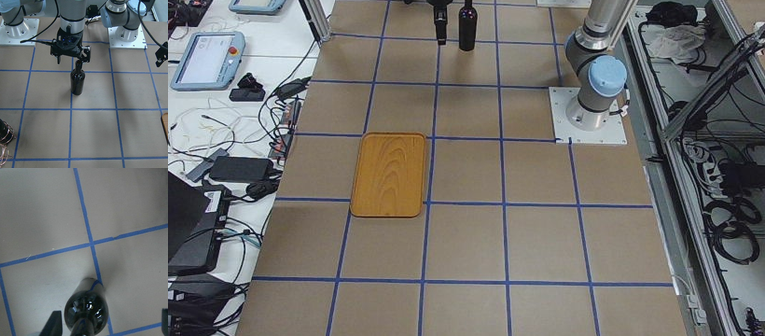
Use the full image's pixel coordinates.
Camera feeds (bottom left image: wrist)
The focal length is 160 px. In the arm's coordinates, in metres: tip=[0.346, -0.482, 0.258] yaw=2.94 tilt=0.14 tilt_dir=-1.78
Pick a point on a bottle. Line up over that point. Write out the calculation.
Bottle: pixel (86, 311)
Going straight down, the gripper lands at: (103, 280)
Offset right in the picture ≈ -0.031 m
Offset up in the picture ≈ -0.023 m
Picture right, in the arm's axes = (cos(yaw), sin(yaw)) = (cos(2.94), sin(2.94)) = (-0.980, 0.200)
Picture up, in the arm's axes = (-sin(yaw), cos(yaw)) = (-0.200, -0.980)
Move = offset right × picture right + offset up × picture up = -0.031 × (-0.980, 0.200) + (-0.023) × (-0.200, -0.980) = (0.035, 0.016) m
Target = tip + move = (0.346, -0.482) + (0.035, 0.016) = (0.381, -0.466) m
Distance to move = √(0.035² + 0.016²) = 0.038 m
Lined up before moving (within 0.02 m)? 0.038 ≥ 0.02, so no
